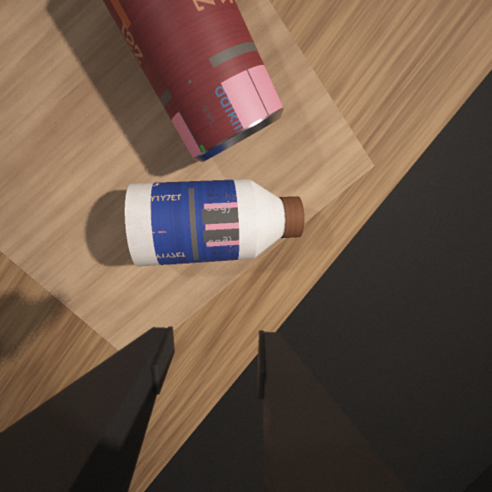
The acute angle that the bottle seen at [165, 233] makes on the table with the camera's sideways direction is 2 degrees.
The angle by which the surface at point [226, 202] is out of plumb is 55 degrees.
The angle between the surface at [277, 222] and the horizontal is 34 degrees.
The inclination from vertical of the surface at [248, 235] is 80 degrees.
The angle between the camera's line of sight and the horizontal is 73 degrees.
